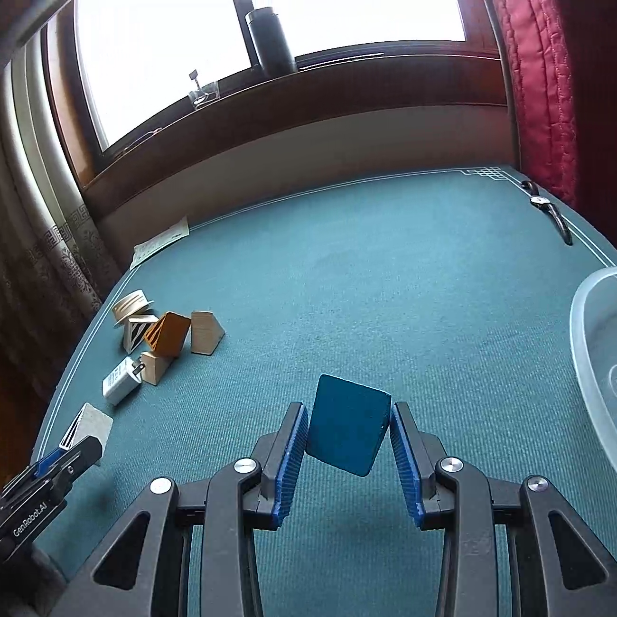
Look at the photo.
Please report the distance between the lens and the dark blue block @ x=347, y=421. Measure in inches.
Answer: 4.3 inches
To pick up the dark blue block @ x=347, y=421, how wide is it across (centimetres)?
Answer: 3.0 centimetres
